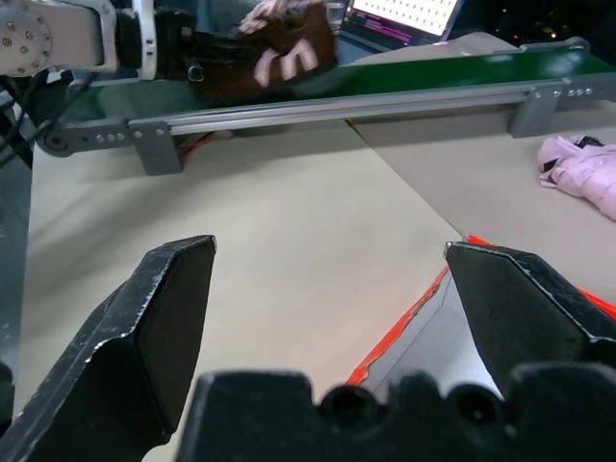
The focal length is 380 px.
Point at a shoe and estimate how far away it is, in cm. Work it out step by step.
Pixel: (283, 45)
Endpoints: (203, 71), (330, 26)
Span in the image = sqrt((330 - 203)**2 + (71 - 26)**2) = 135 px
Real span ~ 13.2 cm
Depth = focal length * real span / span in the image = 380 * 13.2 / 135 = 37.2 cm
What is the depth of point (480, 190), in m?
0.419
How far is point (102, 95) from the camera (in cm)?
42.4
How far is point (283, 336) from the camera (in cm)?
30.2
